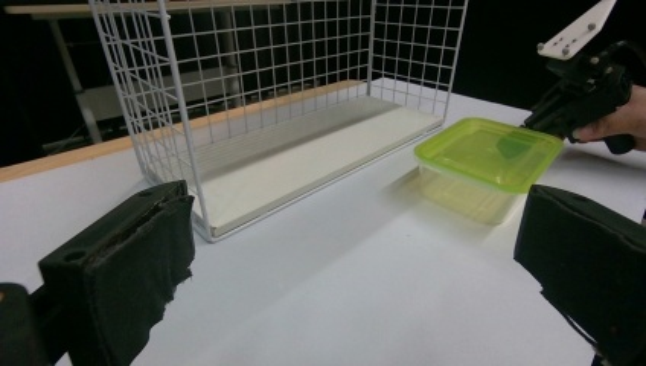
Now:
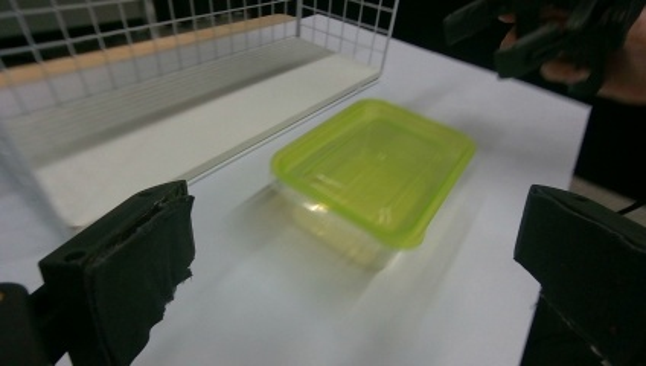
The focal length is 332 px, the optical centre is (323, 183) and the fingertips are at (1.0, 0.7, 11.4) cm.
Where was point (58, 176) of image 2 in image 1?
[199, 195]
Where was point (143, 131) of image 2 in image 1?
[254, 165]
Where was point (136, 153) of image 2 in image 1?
[250, 180]
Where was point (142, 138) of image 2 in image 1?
[253, 170]
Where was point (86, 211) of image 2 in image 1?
[220, 217]
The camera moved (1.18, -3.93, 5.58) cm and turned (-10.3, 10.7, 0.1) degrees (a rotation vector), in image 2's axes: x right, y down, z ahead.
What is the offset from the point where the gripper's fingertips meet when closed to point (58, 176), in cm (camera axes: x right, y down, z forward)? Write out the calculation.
Match in image 1: (199, 195)
Lens distortion: small
Without the rotation = (199, 195) rotated by (10.3, -10.7, -0.1) degrees = (120, 133)
Shift in x = 120 − 58 = 62 px
Pixels from centre = 120 − 323 = -203 px
Depth = (focal length × move right − pixels from centre × move ahead) / shift = (332 × 1.18 − (-203) × 5.58) / 62 = (391.76 − (-1132.74)) / 62 = 1524.5 / 62 = 24.6 cm
Right of the camera ≈ -19.9 cm
Down from the camera ≈ -0.5 cm
From the fingertips = (right, down, depth) − fingertips = (-19.9, -0.5, 24.6) − (1.0, 0.7, 11.4) = (-20.9, -1.2, 13.2) cm
Is that point where the fingertips would close? no
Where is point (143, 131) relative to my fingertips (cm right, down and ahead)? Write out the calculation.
Match in image 1: (254, 165)
Lens distortion: small
Without the rotation = (254, 165) rotated by (10.3, -10.7, -0.1) degrees = (183, 101)
Shift in x = 183 − 143 = 40 px
Pixels from centre = 183 − 323 = -140 px
Depth = (focal length × move right − pixels from centre × move ahead) / shift = (332 × 1.18 − (-140) × 5.58) / 40 = (391.76 − (-781.2)) / 40 = 1172.96 / 40 = 29.3 cm
Right of the camera = (x − centre x) × depth / focal length = (143 − 323) × 29.3 / 332 = -15.9 cm
Down from the camera = (y − centre y) × depth / focal length = (131 − 183) × 29.3 / 332 = -4.6 cm
From the fingertips = (right, down, depth) − fingertips = (-15.9, -4.6, 29.3) − (1.0, 0.7, 11.4) = (-16.9, -5.3, 17.9) cm
Is that point where the fingertips would close? no
